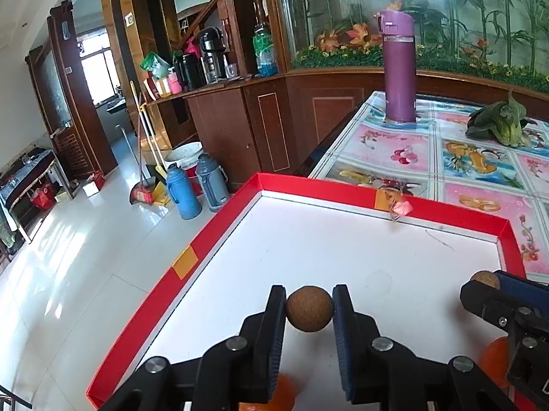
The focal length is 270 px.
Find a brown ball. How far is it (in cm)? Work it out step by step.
Location: (308, 305)
Opposite edges: (309, 285), (309, 332)
Size in the image = 332 - 285 = 47 px
Real size: about 2.0 cm
Distance = focal length * real size / size in the image = 270 * 2.0 / 47 = 11.5 cm
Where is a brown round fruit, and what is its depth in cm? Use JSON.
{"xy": [484, 276], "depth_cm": 13.4}
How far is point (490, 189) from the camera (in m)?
0.277
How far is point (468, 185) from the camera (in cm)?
28.9
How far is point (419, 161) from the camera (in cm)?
34.3
